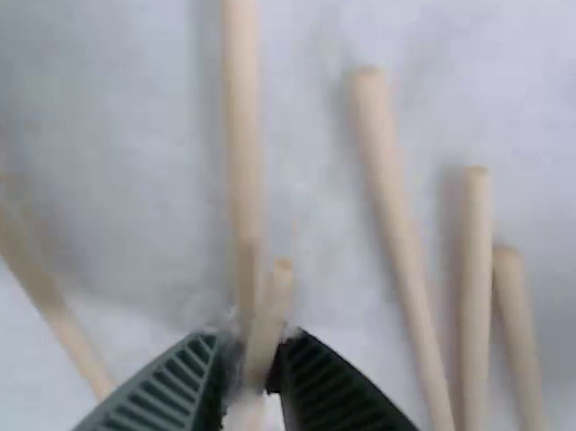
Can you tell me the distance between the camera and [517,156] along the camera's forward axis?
96 millimetres

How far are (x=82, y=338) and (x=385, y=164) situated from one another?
0.302ft

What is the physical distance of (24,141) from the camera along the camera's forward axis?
9.9 centimetres

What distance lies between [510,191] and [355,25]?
0.044m

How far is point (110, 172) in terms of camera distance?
4.02 inches

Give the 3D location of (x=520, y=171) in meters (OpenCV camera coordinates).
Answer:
(0.044, -0.008, 0.098)

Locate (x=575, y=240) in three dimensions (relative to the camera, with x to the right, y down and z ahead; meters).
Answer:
(0.058, 0.005, 0.104)

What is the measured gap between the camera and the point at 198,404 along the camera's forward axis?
0.313ft

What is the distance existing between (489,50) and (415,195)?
0.030 meters

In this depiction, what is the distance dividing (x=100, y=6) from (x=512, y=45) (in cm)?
6.8

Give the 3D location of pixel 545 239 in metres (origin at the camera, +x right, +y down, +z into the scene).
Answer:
(0.053, 0.005, 0.105)

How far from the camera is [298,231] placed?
113 millimetres

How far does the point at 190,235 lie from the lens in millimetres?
111

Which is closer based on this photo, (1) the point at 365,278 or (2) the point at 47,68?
(2) the point at 47,68

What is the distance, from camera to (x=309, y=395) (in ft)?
0.330

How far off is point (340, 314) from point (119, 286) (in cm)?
5.5

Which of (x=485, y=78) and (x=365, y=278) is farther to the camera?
(x=365, y=278)

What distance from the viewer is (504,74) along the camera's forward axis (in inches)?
3.47

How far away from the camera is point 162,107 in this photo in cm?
9.3

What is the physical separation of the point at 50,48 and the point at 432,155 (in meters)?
0.072
